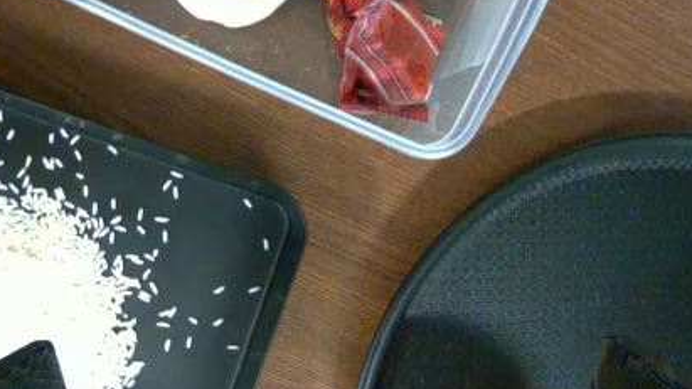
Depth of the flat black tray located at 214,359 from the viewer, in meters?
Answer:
around 0.306 meters
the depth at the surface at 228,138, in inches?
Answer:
around 12.1 inches
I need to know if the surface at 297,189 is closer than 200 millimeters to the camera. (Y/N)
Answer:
N
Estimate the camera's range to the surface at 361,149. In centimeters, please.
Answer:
around 31.4 centimeters
